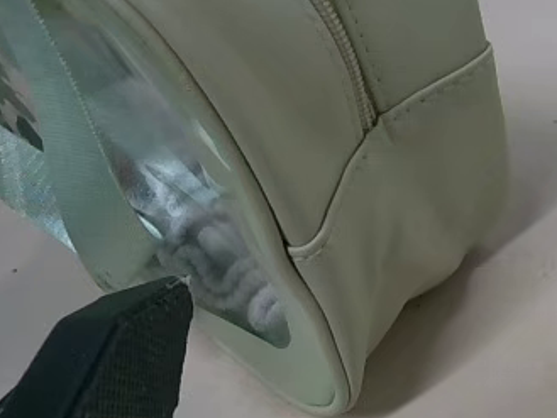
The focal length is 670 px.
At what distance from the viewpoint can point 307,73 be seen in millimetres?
149

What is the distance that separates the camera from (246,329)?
211 mm

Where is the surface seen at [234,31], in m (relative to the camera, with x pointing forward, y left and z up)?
(0.141, 0.009, 0.036)

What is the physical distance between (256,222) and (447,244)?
75 mm

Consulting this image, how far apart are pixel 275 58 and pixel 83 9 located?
3.9 centimetres

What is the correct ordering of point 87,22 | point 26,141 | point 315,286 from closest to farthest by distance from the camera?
1. point 87,22
2. point 315,286
3. point 26,141

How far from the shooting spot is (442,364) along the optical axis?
0.205m

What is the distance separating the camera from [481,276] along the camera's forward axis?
222 millimetres

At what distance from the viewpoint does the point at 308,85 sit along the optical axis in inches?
5.91

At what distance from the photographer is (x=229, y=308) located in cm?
21.1

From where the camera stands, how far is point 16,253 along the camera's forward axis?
361mm

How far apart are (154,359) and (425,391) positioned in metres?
0.134

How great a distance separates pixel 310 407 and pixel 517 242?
9.0 centimetres

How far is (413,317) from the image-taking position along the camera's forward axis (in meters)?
0.222

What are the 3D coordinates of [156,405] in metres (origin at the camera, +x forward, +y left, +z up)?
(0.087, 0.015, -0.025)

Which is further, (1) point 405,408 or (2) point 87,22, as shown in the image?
(1) point 405,408

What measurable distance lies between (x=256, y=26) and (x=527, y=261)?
129 mm

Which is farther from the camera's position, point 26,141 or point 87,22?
point 26,141

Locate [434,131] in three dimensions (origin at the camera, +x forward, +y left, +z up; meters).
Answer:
(0.178, -0.042, 0.021)

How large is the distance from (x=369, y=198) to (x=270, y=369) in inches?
2.86

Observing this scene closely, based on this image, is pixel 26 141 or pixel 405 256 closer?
pixel 405 256

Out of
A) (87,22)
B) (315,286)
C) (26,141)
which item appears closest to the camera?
(87,22)

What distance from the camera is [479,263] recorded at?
0.226 m
